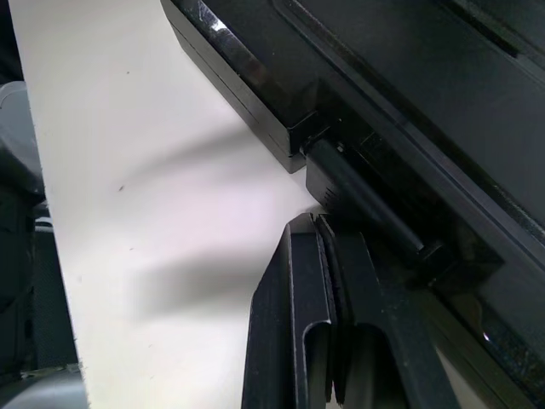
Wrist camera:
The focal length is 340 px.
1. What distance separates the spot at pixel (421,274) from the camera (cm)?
It's 7.0 cm away.
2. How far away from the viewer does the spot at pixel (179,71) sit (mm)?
130 mm, roughly.
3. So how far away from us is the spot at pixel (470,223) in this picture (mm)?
I'd estimate 66 mm.
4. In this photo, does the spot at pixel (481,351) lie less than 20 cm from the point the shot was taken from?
Yes
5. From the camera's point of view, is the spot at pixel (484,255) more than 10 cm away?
No
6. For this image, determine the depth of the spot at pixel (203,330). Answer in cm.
The spot at pixel (203,330) sits about 9.7 cm away.
